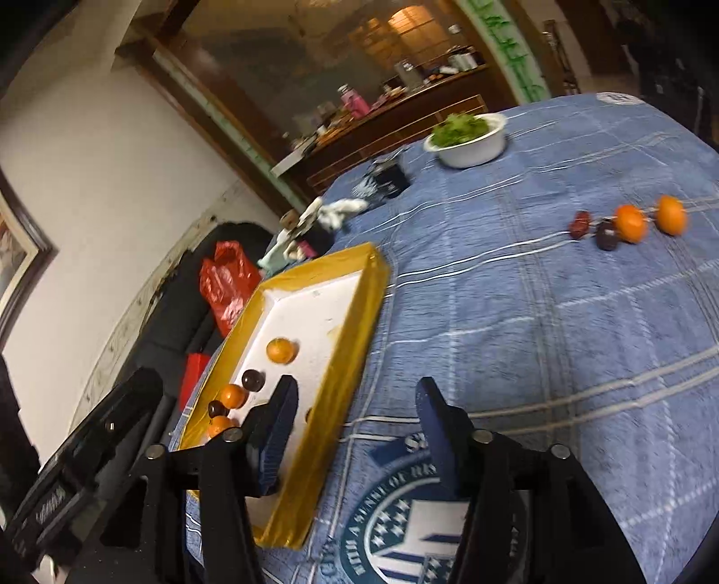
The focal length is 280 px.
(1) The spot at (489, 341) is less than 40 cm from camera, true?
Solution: Yes.
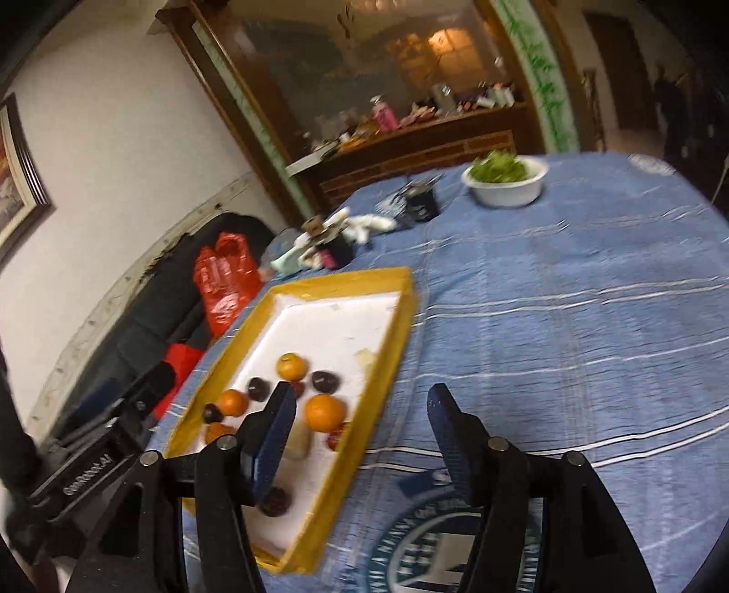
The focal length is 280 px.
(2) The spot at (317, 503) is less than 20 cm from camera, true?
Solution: Yes.
